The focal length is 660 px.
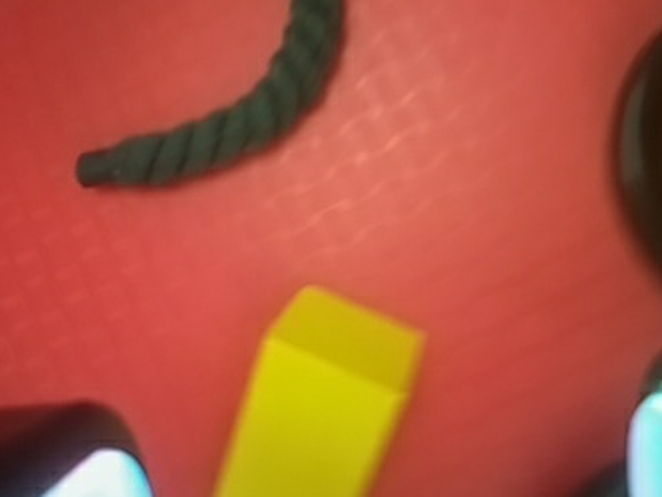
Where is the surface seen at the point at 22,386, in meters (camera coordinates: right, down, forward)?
(-0.076, 0.034, 0.168)

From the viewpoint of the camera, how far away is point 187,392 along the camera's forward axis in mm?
162

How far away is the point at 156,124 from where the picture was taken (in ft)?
0.538

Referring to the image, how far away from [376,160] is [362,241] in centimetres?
2.0

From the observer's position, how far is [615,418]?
0.482 ft

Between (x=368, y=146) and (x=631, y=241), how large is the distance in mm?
66

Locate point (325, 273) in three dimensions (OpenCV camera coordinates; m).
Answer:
(-0.002, 0.006, 0.157)

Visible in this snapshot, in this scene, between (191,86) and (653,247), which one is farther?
(191,86)

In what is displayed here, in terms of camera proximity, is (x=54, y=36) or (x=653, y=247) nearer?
(x=653, y=247)

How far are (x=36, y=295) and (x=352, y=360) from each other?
0.085 m

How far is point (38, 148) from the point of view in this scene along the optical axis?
16.8 centimetres

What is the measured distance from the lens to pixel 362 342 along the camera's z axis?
0.141 m

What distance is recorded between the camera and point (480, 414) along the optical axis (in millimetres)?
151

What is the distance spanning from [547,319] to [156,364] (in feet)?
0.307

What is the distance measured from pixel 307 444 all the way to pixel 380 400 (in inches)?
0.77

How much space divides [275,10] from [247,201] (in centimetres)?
4.7

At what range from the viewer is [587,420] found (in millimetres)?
148

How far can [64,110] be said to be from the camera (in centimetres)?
16.8

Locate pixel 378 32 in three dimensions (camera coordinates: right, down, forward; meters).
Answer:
(0.011, -0.052, 0.156)

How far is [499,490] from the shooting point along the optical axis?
15.1cm
